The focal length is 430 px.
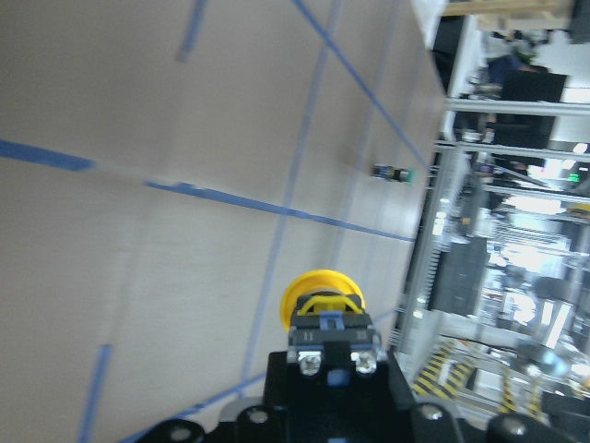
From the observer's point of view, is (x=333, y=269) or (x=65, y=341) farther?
(x=333, y=269)

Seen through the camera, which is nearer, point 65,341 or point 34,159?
point 34,159

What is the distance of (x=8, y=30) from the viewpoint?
242 mm

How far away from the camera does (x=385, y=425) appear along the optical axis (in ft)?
0.42

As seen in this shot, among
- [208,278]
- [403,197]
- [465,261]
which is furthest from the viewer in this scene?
[465,261]

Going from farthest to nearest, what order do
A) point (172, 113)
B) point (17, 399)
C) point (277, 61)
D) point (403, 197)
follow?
point (403, 197) > point (277, 61) > point (172, 113) > point (17, 399)

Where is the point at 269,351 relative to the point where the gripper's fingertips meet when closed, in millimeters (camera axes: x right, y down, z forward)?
(-53, 129, 464)

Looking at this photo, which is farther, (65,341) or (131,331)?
(131,331)

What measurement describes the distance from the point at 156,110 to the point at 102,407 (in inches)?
9.96

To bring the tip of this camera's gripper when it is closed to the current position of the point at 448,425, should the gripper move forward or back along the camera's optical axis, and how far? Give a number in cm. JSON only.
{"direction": "back", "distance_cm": 5.3}

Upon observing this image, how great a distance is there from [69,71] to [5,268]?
0.13m

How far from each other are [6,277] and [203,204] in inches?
7.46

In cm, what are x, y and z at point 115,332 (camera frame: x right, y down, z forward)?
(-15.2, 9.2, 35.8)

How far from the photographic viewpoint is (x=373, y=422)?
127 millimetres

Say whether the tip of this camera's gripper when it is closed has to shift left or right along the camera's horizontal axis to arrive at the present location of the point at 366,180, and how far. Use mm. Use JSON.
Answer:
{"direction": "right", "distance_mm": 128}

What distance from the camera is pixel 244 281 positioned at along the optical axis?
52.8 cm

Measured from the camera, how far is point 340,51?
2.124 feet

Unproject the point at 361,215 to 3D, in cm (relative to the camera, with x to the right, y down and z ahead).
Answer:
(13.4, -1.6, 89.0)

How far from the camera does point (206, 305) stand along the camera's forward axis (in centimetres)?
46.6

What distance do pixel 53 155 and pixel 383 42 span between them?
27.07 inches

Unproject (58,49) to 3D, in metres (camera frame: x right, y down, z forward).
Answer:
(-0.151, -0.110, 0.269)

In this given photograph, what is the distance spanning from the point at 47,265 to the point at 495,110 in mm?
1367

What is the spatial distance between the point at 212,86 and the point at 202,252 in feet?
0.54

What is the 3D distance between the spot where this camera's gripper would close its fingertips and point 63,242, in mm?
228

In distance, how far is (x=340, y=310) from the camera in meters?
0.16

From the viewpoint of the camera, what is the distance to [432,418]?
4.31 inches

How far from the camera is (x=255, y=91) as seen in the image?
46.8cm
